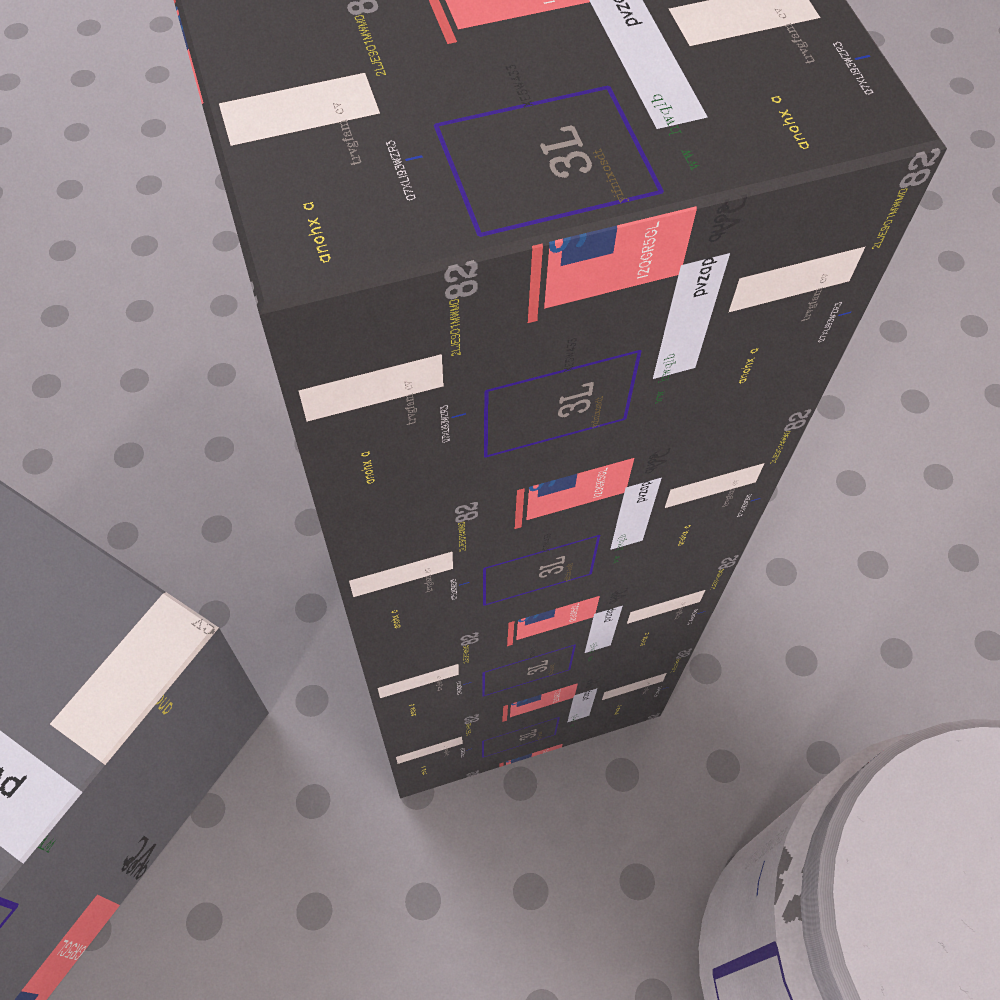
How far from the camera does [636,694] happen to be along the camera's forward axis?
27.1 centimetres

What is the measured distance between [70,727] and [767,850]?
144mm

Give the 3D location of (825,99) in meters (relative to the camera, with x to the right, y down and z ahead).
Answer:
(0.035, -0.043, 0.117)

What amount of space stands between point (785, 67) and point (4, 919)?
0.696ft

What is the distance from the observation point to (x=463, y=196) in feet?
0.362

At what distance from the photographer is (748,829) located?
0.286m

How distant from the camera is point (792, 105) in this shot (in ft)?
0.384

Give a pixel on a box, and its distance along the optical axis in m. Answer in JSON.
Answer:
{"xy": [549, 319], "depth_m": 0.120}

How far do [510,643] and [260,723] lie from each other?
11.4 cm

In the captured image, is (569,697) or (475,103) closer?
(475,103)

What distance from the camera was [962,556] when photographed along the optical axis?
0.323 meters

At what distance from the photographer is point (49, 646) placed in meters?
0.237

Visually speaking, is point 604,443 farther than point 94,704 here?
No

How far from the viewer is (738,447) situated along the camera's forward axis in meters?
0.164

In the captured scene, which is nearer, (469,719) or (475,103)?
(475,103)

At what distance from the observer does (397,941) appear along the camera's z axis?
0.272m

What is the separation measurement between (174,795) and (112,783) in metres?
0.037

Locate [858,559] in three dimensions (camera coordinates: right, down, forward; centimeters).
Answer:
(10.5, 1.7, 32.2)
